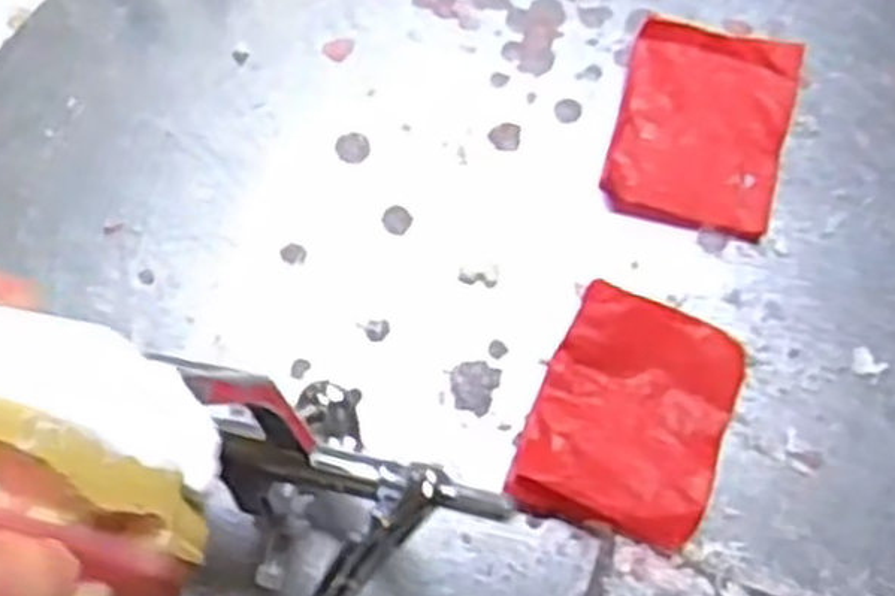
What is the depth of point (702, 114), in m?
0.28
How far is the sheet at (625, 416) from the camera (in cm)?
25.8
